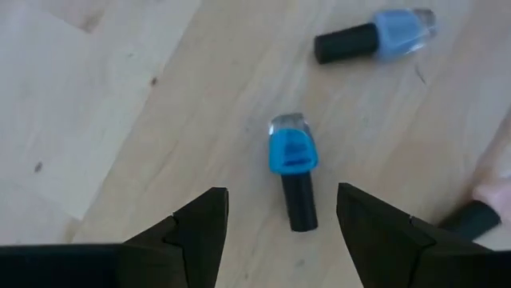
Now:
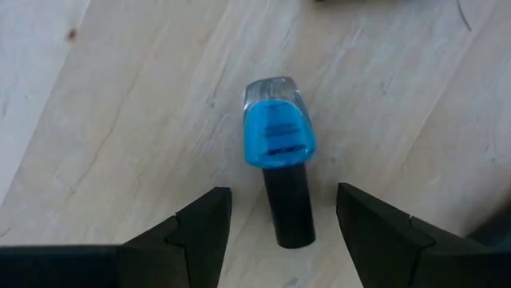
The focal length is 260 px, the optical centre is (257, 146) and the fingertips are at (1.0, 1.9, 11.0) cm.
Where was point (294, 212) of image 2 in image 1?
[302, 203]
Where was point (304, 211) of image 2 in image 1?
[310, 206]
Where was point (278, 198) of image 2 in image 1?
[292, 194]
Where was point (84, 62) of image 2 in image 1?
[160, 99]
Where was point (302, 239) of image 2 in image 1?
[308, 225]
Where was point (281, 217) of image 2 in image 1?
[293, 207]
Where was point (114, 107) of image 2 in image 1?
[179, 129]
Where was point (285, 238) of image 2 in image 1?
[296, 224]
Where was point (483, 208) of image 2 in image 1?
[442, 209]
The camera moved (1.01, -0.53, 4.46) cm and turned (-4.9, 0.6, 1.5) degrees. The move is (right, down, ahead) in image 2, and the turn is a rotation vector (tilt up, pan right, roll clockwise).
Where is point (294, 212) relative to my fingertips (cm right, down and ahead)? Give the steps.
In image 1: (302, 203)
Lens distortion: small
Without the rotation = (302, 203) rotated by (4.9, -0.6, -1.5) degrees = (300, 179)
Parallax in y = 179 − 212 = -33 px
Pixels from centre = 179 − 146 = 33 px
Depth = (focal length × move down − pixels from centre × move ahead) ÷ parallax = (260 × (-0.53) − 33 × 4.46) ÷ (-33) = (-137.8 − 147.18) ÷ (-33) = -284.98 ÷ (-33) = 8.6 cm
Right of the camera = (x − centre x) × depth ÷ focal length = (294 − 257) × 8.6 ÷ 260 = 1.2 cm
Down from the camera = (y − centre y) × depth ÷ focal length = (212 − 146) × 8.6 ÷ 260 = 2.2 cm
Offset = (right, down, depth) − fingertips = (1.2, 2.2, 8.6) − (1.0, 1.9, 11.0) = (0.2, 0.3, -2.4) cm
Would the fingertips close on that exact spot? yes
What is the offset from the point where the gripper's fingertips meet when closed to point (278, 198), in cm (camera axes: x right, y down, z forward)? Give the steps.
In image 1: (292, 194)
Lens distortion: small
Without the rotation = (292, 194) rotated by (4.9, -0.6, -1.5) degrees = (290, 170)
Parallax in y = 170 − 198 = -28 px
Pixels from centre = 170 − 146 = 24 px
Depth = (focal length × move down − pixels from centre × move ahead) ÷ parallax = (260 × (-0.53) − 24 × 4.46) ÷ (-28) = (-137.8 − 107.04) ÷ (-28) = -244.84 ÷ (-28) = 8.7 cm
Right of the camera = (x − centre x) × depth ÷ focal length = (278 − 257) × 8.7 ÷ 260 = 0.7 cm
Down from the camera = (y − centre y) × depth ÷ focal length = (198 − 146) × 8.7 ÷ 260 = 1.7 cm
Offset = (right, down, depth) − fingertips = (0.7, 1.7, 8.7) − (1.0, 1.9, 11.0) = (-0.3, -0.2, -2.3) cm
Would the fingertips close on that exact spot? yes
